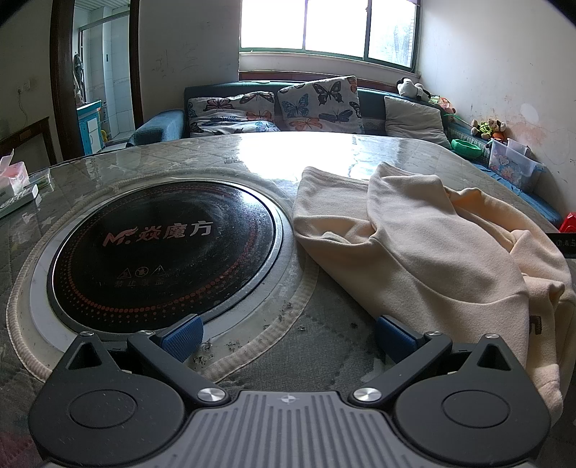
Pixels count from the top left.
Operator: What's the camera's distance to the point at (260, 193)? I need it in centimeters. A rough figure will do. Answer in JSON.
Robot: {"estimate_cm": 29}
Operator: Where along the depth axis is the point at (311, 103), counting from the camera? I need it in centimeters. A rough figure will do. Answer in JSON.
Robot: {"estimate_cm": 169}
Operator: Which is more close to camera, the point at (156, 321) or the point at (159, 169)? Answer in JSON.
Robot: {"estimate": "point at (156, 321)"}
Operator: Can you measure the point at (260, 193) to the point at (246, 144)? I need it in centimeters. A rough figure will do. Answer in JSON.
Robot: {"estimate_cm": 19}
Operator: Give me the range from the camera to the point at (289, 366). I need it in centimeters. A rough figure will do. Answer in JSON.
Robot: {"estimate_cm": 14}
